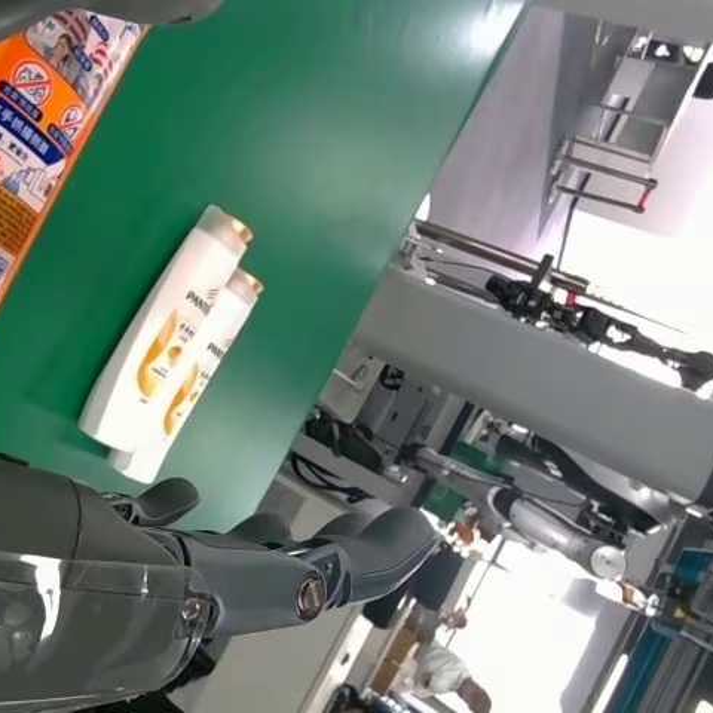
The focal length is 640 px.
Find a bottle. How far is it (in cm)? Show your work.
Position in the image: (150, 352)
Opposite edges: (100, 440), (230, 216)
Size in the image = sqrt((230 - 100)**2 + (440 - 216)**2) = 259 px
Actual size ~ 19.1 cm
Depth = focal length * actual size / size in the image = 640 * 19.1 / 259 = 47.2 cm
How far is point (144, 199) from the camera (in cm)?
43.1
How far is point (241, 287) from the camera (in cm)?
52.4
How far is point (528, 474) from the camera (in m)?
1.851
